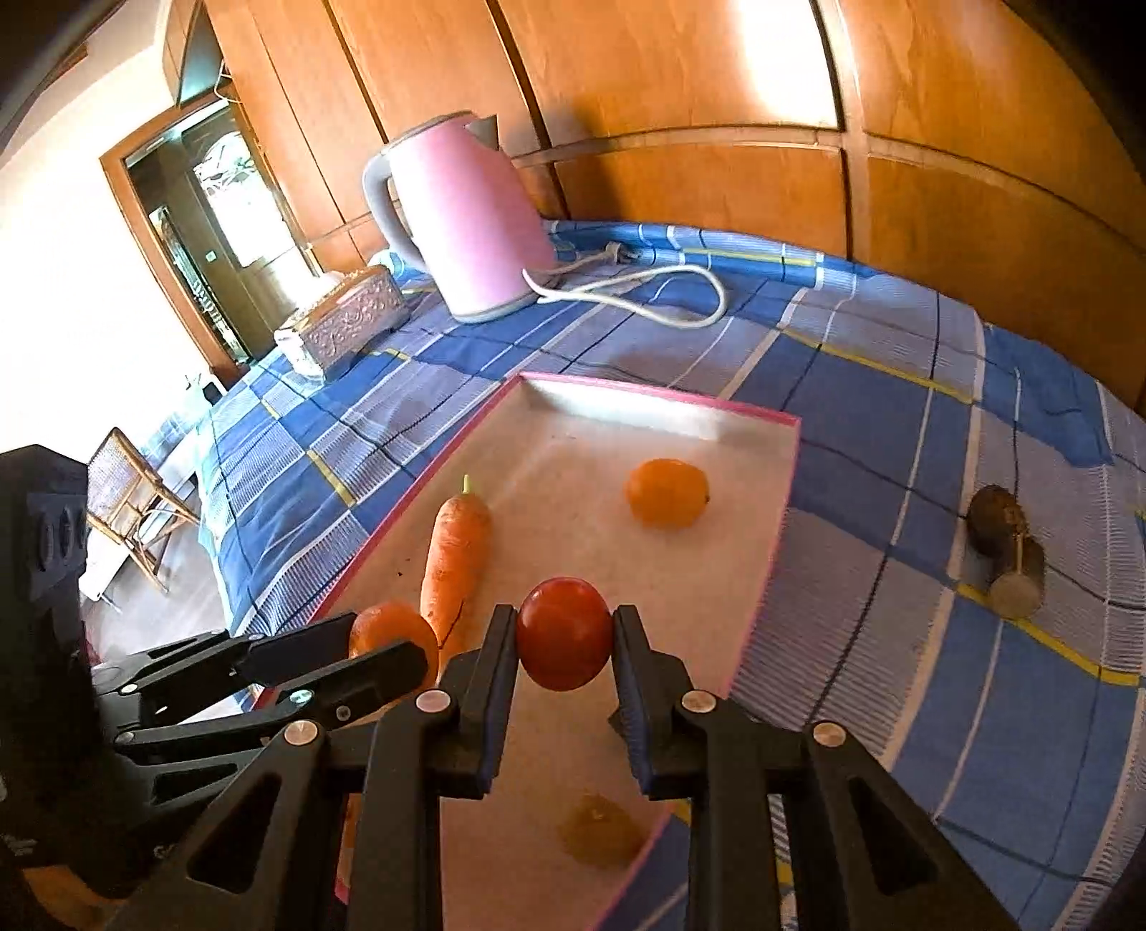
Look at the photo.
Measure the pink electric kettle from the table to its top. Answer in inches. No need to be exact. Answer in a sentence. It stands 8 inches high.
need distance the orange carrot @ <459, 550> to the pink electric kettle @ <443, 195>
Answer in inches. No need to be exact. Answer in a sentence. They're about 14 inches apart.
